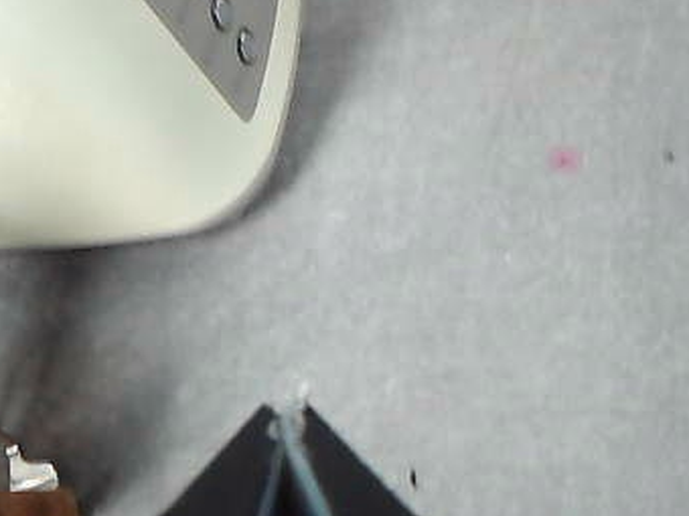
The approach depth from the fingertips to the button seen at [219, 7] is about 229 millimeters.
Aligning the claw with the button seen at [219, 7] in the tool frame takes 29 millimeters to the left and 33 millimeters up.
